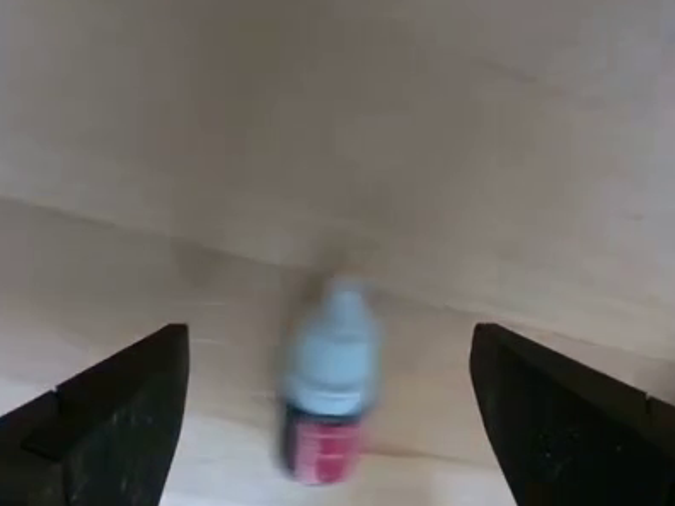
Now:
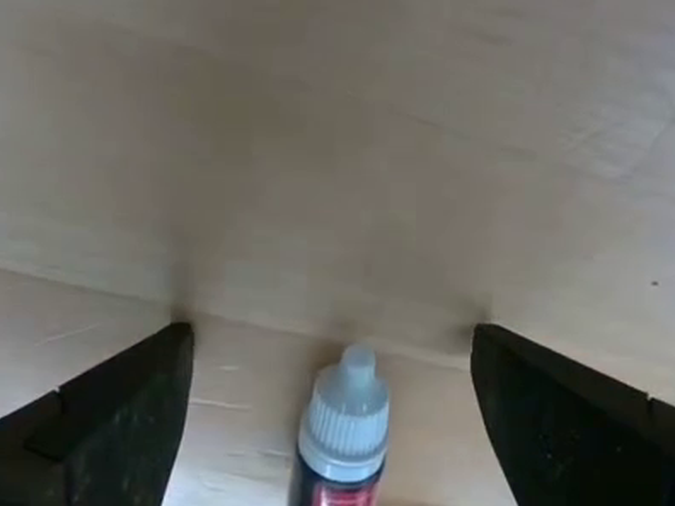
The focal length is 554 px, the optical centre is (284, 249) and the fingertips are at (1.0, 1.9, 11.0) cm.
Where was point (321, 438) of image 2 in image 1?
[307, 371]
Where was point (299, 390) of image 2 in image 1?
[284, 324]
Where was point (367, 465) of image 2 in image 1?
[353, 398]
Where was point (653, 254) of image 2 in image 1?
[642, 189]
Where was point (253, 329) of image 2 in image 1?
[241, 261]
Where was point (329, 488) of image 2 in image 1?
[315, 422]
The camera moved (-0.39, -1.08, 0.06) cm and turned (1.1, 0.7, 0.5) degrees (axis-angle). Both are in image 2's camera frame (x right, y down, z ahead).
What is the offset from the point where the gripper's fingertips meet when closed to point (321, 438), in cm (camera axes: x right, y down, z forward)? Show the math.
Match in image 1: (307, 371)
Lens distortion: small
Without the rotation = (307, 371) rotated by (-1.1, -0.7, -0.5) degrees = (301, 382)
Disparity in y = 382 - 438 = -56 px
Pixels from centre = 382 - 249 = 133 px
Depth = (focal length * move down - pixels from centre * move ahead) / disparity = (554 * (-1.08) - 133 * 0.06) / (-56) = (-598.32 - 7.98) / (-56) = -606.3 / (-56) = 10.8 cm
Right of the camera = (x - centre x) * depth / focal length = (321 - 284) * 10.8 / 554 = 0.7 cm
Down from the camera = (y - centre y) * depth / focal length = (438 - 249) * 10.8 / 554 = 3.7 cm
Offset = (right, down, depth) - fingertips = (0.7, 3.7, 10.8) - (1.0, 1.9, 11.0) = (-0.3, 1.8, -0.2) cm
Is that point where the fingertips would close? maybe
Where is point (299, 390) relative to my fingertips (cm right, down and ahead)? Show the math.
Match in image 1: (284, 324)
Lens distortion: small
Without the rotation = (284, 324) rotated by (-1.1, -0.7, -0.5) degrees = (278, 335)
Disparity in y = 335 - 390 = -55 px
Pixels from centre = 335 - 249 = 86 px
Depth = (focal length * move down - pixels from centre * move ahead) / disparity = (554 * (-1.08) - 86 * 0.06) / (-55) = (-598.32 - 5.16) / (-55) = -603.48 / (-55) = 11.0 cm
Right of the camera = (x - centre x) * depth / focal length = (299 - 284) * 11.0 / 554 = 0.3 cm
Down from the camera = (y - centre y) * depth / focal length = (390 - 249) * 11.0 / 554 = 2.8 cm
Offset = (right, down, depth) - fingertips = (0.3, 2.8, 11.0) - (1.0, 1.9, 11.0) = (-0.7, 0.9, 0.0) cm
Is that point where the fingertips would close? yes
